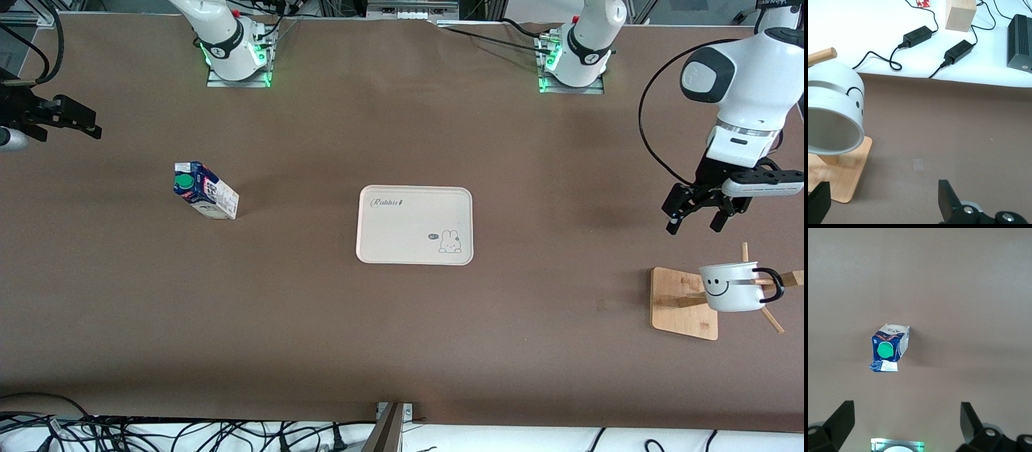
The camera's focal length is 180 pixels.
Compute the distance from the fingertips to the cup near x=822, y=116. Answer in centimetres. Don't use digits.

Thirteen centimetres.

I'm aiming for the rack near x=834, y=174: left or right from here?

Left.

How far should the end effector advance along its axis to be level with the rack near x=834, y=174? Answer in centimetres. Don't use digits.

Twenty-five centimetres.

